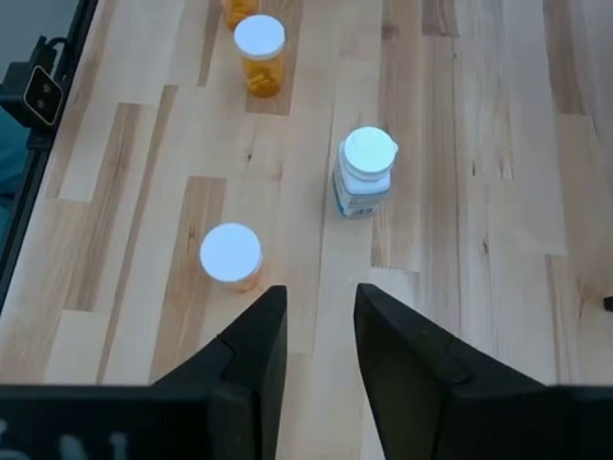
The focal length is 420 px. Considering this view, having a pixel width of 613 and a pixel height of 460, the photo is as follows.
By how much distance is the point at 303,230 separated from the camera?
382 millimetres

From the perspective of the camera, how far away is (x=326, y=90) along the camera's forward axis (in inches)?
17.01

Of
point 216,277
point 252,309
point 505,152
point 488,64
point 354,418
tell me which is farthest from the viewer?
point 488,64

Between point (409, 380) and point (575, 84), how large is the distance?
48.6 centimetres

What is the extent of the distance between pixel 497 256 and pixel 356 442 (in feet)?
0.66

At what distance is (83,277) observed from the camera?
0.36 meters

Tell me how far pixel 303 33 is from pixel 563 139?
0.29 metres

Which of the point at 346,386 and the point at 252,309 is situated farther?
the point at 346,386

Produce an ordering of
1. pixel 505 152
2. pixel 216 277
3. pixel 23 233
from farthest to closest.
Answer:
pixel 505 152 → pixel 23 233 → pixel 216 277

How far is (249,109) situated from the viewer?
422mm

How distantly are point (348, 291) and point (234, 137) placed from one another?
0.615 ft

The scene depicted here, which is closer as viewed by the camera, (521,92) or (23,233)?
(23,233)

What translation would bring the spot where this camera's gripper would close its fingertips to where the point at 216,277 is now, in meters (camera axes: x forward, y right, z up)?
(0.188, -0.069, -0.016)

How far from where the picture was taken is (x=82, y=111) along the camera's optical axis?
1.358 feet

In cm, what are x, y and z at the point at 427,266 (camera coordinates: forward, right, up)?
(37.6, 10.6, -3.3)

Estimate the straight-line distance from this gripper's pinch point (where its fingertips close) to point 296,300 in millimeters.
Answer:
256

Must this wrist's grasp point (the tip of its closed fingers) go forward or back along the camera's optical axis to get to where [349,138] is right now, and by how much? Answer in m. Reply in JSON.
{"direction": "forward", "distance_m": 0.209}

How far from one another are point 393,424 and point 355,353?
0.28 m

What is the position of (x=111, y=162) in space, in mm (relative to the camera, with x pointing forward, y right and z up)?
(397, -192, 66)

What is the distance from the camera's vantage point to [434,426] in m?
0.06

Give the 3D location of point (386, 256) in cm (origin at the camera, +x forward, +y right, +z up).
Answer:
(37.8, 7.1, -2.4)

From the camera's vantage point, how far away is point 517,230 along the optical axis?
0.39 m

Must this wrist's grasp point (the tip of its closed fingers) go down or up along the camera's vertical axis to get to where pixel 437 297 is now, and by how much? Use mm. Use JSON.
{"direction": "down", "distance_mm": 39}

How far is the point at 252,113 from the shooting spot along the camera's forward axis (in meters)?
0.42

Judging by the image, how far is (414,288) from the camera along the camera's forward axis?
369 millimetres

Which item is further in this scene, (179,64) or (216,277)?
(179,64)

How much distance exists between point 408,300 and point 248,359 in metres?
0.32
